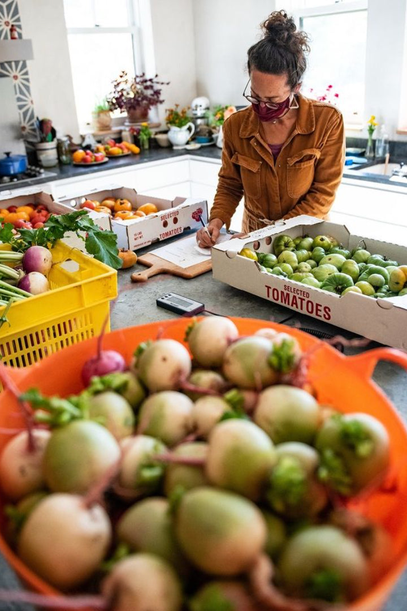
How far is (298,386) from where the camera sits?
0.75m

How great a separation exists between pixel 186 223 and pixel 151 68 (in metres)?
3.01

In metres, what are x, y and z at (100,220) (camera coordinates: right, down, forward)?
(-0.39, -0.32, 1.99)

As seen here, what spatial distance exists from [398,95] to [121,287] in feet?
8.84

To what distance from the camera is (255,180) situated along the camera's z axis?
86.3 inches

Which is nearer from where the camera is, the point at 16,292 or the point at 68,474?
the point at 68,474

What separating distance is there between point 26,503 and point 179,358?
289 mm

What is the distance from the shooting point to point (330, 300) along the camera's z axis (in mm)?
1377

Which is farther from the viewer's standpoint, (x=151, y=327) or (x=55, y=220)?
(x=55, y=220)

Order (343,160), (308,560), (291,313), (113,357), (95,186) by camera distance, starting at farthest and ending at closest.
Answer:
(95,186) > (343,160) > (291,313) > (113,357) > (308,560)

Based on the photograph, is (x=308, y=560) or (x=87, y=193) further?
(x=87, y=193)

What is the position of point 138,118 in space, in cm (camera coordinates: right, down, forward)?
(-58, -167, 469)

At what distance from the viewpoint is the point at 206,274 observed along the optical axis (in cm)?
184

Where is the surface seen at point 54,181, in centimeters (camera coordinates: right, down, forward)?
(-104, -86, 367)

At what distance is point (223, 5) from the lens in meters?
4.37

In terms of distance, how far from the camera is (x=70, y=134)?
4309 mm

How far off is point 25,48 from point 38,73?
466 millimetres

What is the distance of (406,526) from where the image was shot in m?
0.59

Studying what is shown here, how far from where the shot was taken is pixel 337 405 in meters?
0.84

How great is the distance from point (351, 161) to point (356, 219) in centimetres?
48

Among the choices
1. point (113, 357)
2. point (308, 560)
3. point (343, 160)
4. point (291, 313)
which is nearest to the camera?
point (308, 560)

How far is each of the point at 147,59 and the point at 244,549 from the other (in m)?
4.87

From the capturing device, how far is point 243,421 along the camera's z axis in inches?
24.7
